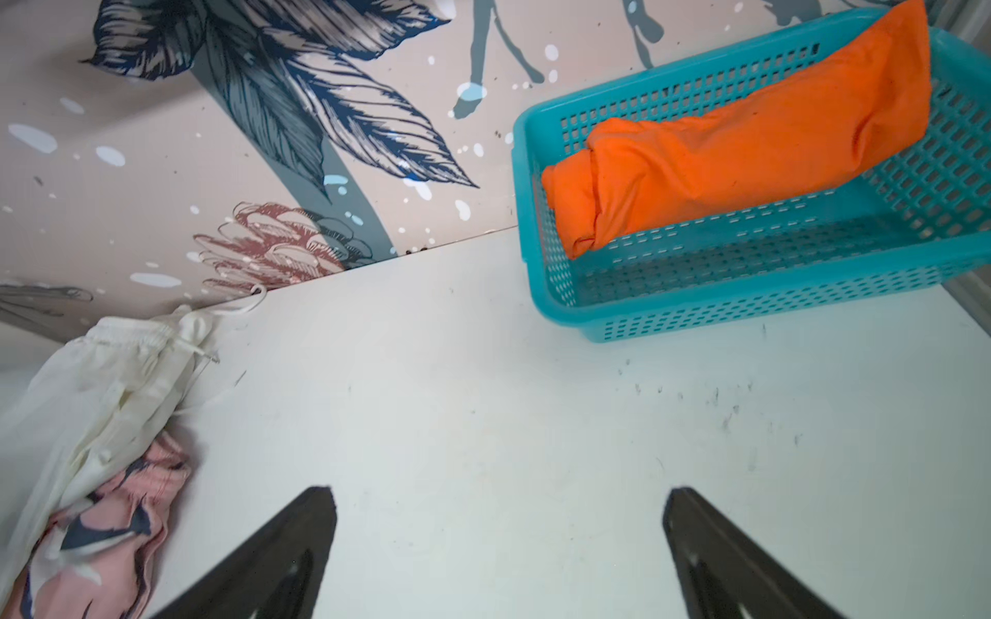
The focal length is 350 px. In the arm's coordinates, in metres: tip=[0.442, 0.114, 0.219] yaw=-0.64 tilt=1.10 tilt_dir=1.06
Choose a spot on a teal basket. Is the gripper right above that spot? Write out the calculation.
Teal basket: pixel (885, 235)
Where the gripper would land: (563, 550)
Offset right in the picture ≈ 0.316 m
Offset up in the picture ≈ 0.223 m
Picture right, in the arm's axes = (cos(yaw), sin(yaw)) = (cos(-0.64), sin(-0.64)) = (0.802, -0.597)
Picture up, in the arm's axes = (-sin(yaw), cos(yaw)) = (0.597, 0.802)
Move = offset right × picture right + offset up × picture up = 0.316 × (0.802, -0.597) + 0.223 × (0.597, 0.802) = (0.387, -0.010) m
Goal = tip + move = (0.442, 0.114) + (0.387, -0.010) = (0.829, 0.104) m
Distance to move = √(0.387² + (-0.010)²) = 0.387 m
Lined up (within 0.02 m)? 0.387 ≥ 0.02, so no
